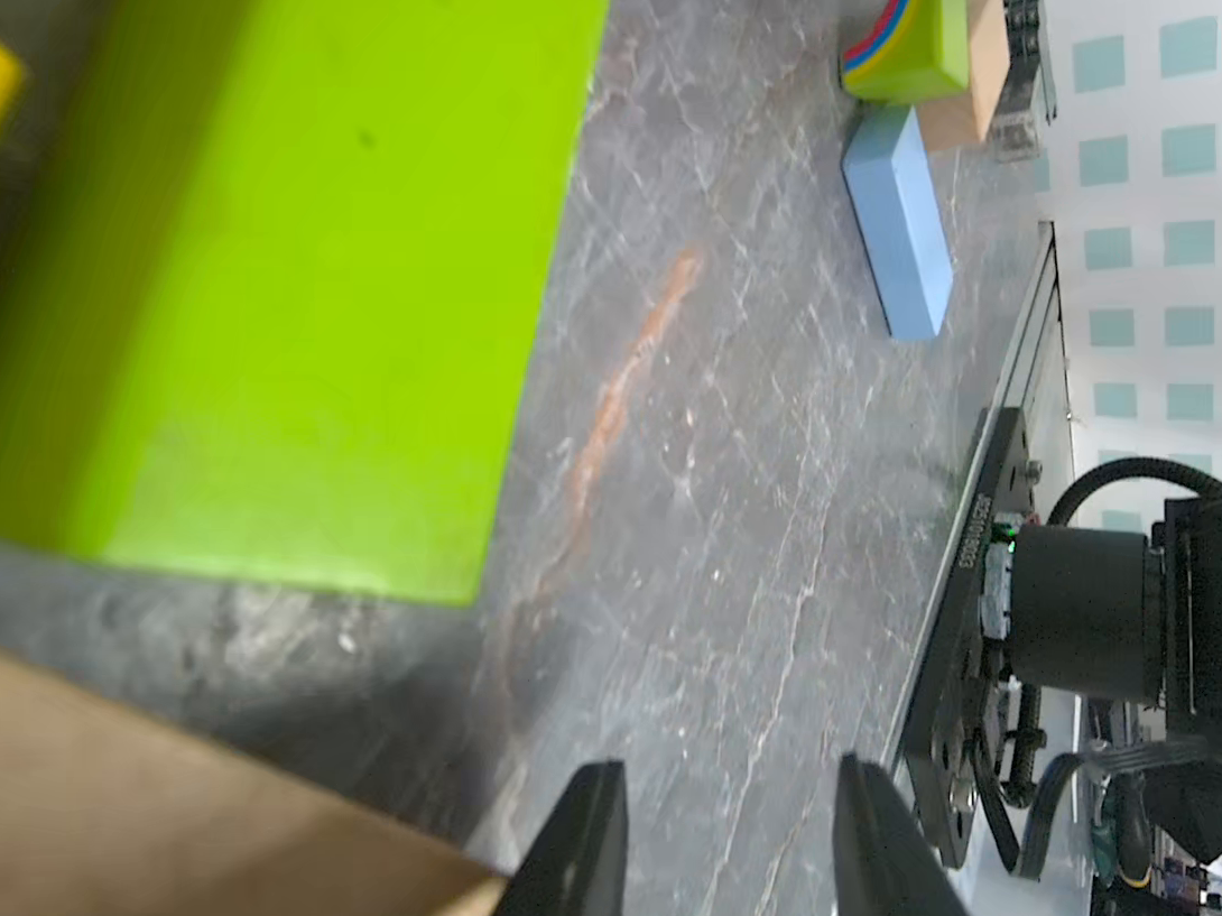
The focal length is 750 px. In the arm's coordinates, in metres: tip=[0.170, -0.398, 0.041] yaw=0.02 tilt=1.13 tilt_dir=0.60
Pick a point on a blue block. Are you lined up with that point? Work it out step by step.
Blue block: at (887, 160)
Spot straight below the gripper: (557, 760)
Error right in the image ~ 0.107 m
Error up in the image ~ 0.111 m
Image right, in the arm's axes = (cos(yaw), sin(yaw)) = (cos(0.02), sin(0.02)) = (1.000, 0.020)
Image up, in the arm's axes = (-sin(yaw), cos(yaw)) = (-0.020, 1.000)
Move = error right * image right + error up * image up = 0.107 * (1.000, 0.020) + 0.111 * (-0.020, 1.000) = (0.105, 0.113) m
Target = tip + move = (0.170, -0.398) + (0.105, 0.113) = (0.275, -0.285) m
Distance to move = sqrt(0.105**2 + 0.113**2) = 0.154 m
Lined up (within 0.02 m)? 0.154 >= 0.02, so no
